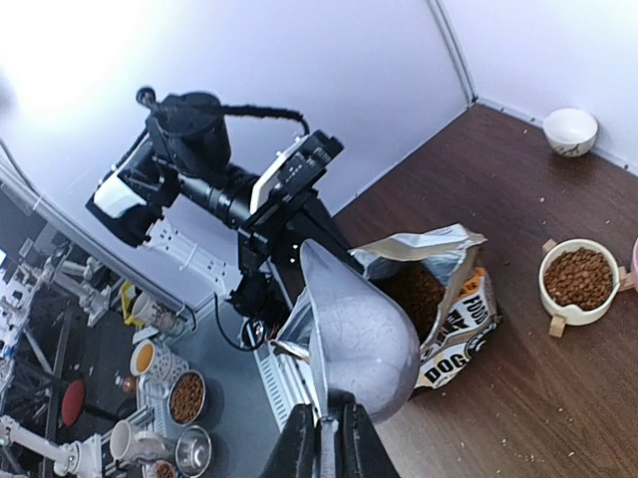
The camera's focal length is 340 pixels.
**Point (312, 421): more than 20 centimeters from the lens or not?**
no

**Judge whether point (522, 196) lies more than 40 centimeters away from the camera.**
yes

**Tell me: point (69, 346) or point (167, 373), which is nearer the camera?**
point (167, 373)

